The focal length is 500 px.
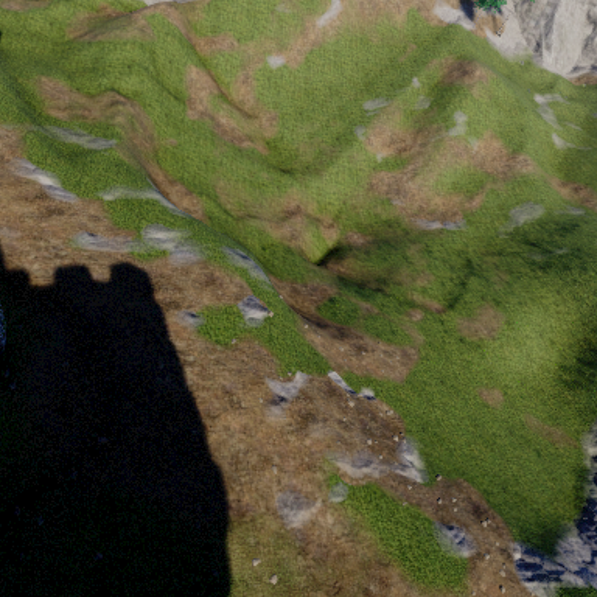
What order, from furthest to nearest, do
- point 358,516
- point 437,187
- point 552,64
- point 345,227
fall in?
point 552,64 → point 437,187 → point 345,227 → point 358,516

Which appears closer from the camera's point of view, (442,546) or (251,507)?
(251,507)

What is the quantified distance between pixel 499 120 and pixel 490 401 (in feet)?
111

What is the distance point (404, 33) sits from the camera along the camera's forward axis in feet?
182

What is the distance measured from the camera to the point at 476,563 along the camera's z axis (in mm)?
21447

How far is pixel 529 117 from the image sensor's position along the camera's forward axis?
2090 inches

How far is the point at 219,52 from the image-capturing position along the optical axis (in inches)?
1861

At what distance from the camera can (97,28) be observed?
41.2 m

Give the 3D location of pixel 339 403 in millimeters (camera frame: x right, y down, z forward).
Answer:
(2040, 4889, 25378)

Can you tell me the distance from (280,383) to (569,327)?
25.9 meters

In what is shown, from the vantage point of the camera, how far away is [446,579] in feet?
66.2

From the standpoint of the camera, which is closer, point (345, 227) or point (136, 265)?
point (136, 265)

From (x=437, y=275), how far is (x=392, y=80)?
1017 inches

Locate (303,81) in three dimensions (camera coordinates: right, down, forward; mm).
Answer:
(582, -23260, 50092)

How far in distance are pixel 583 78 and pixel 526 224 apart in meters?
34.2

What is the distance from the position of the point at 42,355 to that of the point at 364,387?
16.1m

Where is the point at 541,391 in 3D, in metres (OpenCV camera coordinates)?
(16.49, 5.97, 34.71)

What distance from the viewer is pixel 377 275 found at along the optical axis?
39.3 meters

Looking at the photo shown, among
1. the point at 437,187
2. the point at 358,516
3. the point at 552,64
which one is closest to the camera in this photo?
the point at 358,516

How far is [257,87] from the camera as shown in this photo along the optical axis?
4806 cm

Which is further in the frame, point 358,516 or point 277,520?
point 358,516

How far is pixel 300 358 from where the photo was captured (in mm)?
26210

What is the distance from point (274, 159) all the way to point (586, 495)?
1352 inches
